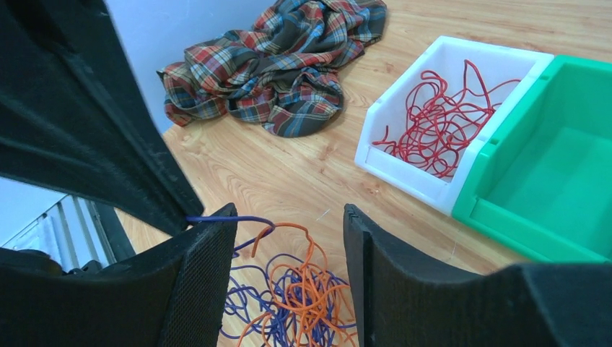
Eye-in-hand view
the white bin end-to-end length (inches): 7.3
the plaid cloth z-depth (inches): 19.0
